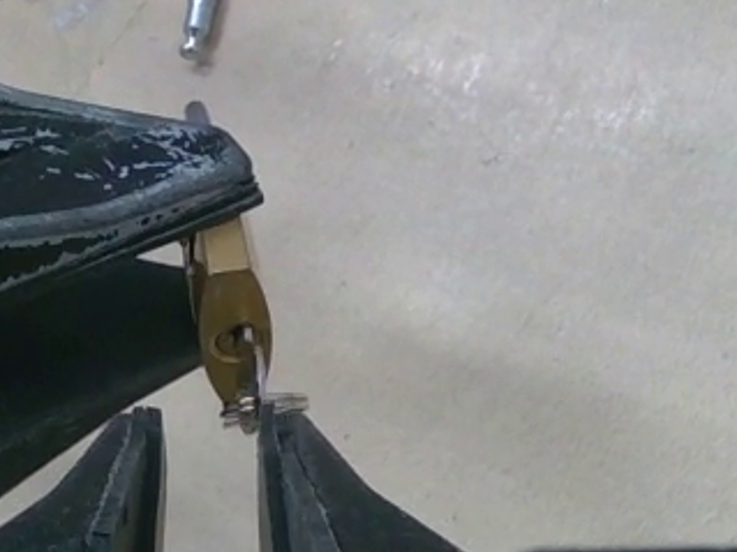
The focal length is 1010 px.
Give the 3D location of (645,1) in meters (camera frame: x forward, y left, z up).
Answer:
(0.312, -0.082, 0.083)

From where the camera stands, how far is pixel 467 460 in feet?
0.971

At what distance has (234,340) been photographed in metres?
0.169

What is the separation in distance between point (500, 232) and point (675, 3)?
0.085m

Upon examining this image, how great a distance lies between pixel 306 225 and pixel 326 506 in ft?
0.786

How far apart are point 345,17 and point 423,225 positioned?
0.083 m

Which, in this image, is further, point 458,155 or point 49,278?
point 458,155

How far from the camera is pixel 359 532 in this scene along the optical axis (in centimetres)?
9.1

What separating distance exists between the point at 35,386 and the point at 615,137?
192mm

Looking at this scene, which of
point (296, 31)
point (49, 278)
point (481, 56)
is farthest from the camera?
point (296, 31)

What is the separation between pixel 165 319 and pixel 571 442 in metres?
0.141

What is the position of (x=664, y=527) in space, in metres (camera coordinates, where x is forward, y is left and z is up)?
(0.275, -0.075, -0.065)

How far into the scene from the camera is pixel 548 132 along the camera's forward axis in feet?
1.023

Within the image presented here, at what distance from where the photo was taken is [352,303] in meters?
0.320

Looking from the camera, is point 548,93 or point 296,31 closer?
point 548,93

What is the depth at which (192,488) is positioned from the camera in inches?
12.76

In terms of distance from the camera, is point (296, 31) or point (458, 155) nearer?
point (458, 155)

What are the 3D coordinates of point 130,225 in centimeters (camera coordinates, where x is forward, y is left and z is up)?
(15.4, 3.7, 0.8)

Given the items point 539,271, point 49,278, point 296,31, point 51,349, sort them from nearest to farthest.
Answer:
1. point 49,278
2. point 51,349
3. point 539,271
4. point 296,31

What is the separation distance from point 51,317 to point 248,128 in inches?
6.95

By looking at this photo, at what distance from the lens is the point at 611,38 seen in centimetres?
31.2

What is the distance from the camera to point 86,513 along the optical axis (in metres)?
0.092

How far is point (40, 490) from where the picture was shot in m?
0.343
